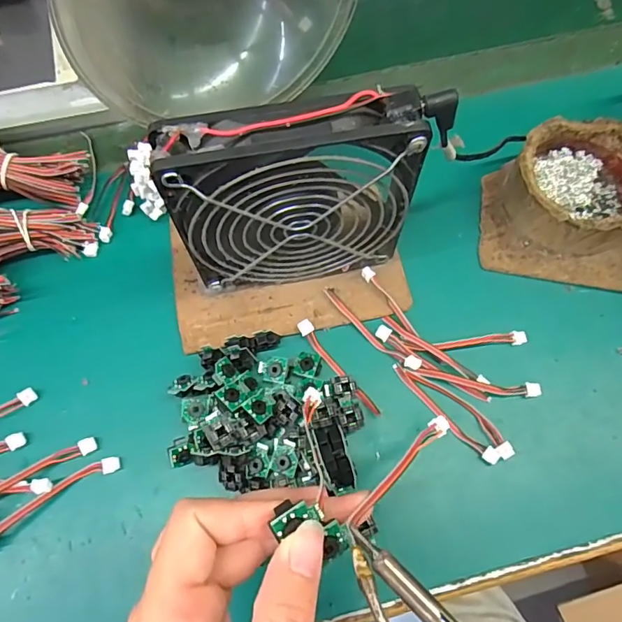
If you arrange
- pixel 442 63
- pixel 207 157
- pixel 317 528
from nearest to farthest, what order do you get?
pixel 317 528 < pixel 207 157 < pixel 442 63

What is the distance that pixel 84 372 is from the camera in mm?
288

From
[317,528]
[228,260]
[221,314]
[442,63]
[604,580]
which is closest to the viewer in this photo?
[317,528]

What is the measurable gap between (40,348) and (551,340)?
31.4 centimetres

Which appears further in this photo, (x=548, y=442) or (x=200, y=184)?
(x=548, y=442)

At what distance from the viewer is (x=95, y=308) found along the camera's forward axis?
1.001 feet

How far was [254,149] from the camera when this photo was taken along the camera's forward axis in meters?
0.198

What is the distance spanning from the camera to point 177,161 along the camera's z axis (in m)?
0.197

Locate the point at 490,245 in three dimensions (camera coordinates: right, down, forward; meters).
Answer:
(0.119, -0.043, 0.317)

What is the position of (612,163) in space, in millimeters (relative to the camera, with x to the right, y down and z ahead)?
(204, -100, 324)

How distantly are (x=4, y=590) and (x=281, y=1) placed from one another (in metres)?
0.382

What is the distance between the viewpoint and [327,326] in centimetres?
29.6

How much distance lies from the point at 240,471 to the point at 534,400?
0.565ft

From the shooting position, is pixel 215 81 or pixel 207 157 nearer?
pixel 207 157

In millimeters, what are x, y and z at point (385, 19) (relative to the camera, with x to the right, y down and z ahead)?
(63, -245, 403)

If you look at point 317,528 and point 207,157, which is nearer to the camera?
point 317,528

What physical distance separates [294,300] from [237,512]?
15.8cm

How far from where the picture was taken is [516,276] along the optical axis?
30.7cm

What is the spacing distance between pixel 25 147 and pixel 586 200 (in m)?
0.394

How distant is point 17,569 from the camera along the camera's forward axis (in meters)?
0.250

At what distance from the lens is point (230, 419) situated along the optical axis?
0.851 ft

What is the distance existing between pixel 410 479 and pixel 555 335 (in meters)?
0.127

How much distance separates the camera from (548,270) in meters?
0.309
